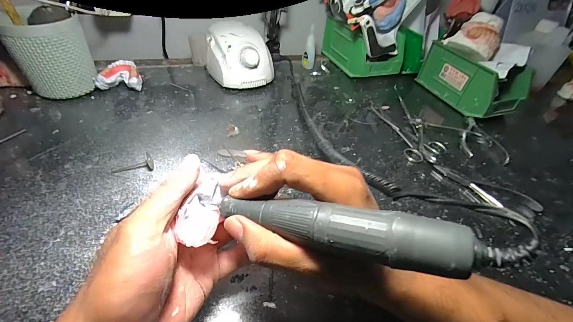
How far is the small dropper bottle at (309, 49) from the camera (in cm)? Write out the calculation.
Edge pixels: (312, 23), (307, 69)
Physical size ≈ 9.5 cm
Size in the image = sqrt((312 - 307)^2 + (69 - 23)^2) = 46 px
Focal length ≈ 270 px
Distance = focal length * physical size / size in the image = 270 * 9.5 / 46 = 55.8 cm
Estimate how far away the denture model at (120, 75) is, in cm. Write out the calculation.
Edge pixels: (93, 78), (142, 80)
Physical size ≈ 8.3 cm
Size in the image = sqrt((142 - 93)^2 + (80 - 78)^2) = 49 px
Distance = focal length * physical size / size in the image = 270 * 8.3 / 49 = 45.7 cm
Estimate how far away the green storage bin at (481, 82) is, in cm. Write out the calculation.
Edge pixels: (420, 68), (526, 99)
Physical size ≈ 21.5 cm
Size in the image = sqrt((526 - 420)^2 + (99 - 68)^2) = 110 px
Distance = focal length * physical size / size in the image = 270 * 21.5 / 110 = 52.8 cm
